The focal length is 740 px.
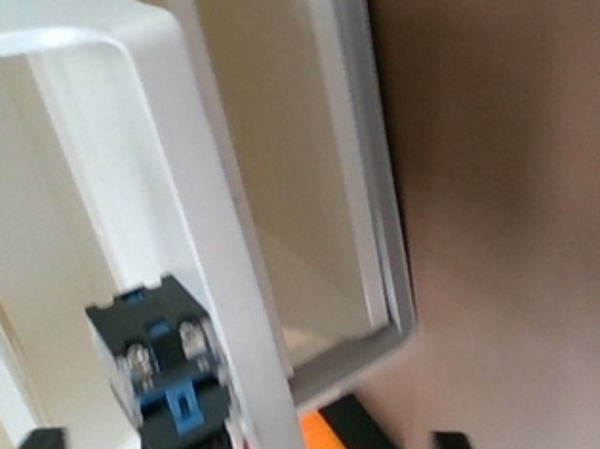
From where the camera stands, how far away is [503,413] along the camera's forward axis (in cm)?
39.6

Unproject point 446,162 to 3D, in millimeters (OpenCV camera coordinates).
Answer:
(70, -30, 353)

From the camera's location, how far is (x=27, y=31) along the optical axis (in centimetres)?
17.2

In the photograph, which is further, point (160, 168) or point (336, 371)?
point (336, 371)

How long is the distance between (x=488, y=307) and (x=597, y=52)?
0.16 metres

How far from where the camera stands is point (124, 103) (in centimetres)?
16.1

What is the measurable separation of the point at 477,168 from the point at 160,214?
19.1 centimetres

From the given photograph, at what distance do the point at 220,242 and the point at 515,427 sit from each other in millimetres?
273

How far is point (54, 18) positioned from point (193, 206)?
0.06 metres

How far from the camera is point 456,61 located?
0.32 metres

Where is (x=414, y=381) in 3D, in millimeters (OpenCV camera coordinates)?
(73, 101, 478)

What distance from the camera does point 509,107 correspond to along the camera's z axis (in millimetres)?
299

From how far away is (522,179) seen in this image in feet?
1.01

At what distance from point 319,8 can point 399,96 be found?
0.06 m

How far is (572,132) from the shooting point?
0.27 metres

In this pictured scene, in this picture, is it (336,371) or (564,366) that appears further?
(336,371)

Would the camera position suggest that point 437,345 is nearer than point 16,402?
No

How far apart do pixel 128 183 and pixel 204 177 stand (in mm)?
139

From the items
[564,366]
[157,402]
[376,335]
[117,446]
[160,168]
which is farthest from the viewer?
[376,335]

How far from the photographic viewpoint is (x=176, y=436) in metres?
0.21

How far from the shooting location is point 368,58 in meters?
0.36

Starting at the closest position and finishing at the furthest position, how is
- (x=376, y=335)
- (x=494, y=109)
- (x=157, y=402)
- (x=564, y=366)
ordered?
(x=157, y=402)
(x=494, y=109)
(x=564, y=366)
(x=376, y=335)

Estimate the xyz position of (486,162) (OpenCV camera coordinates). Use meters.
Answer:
(0.082, -0.028, 0.326)
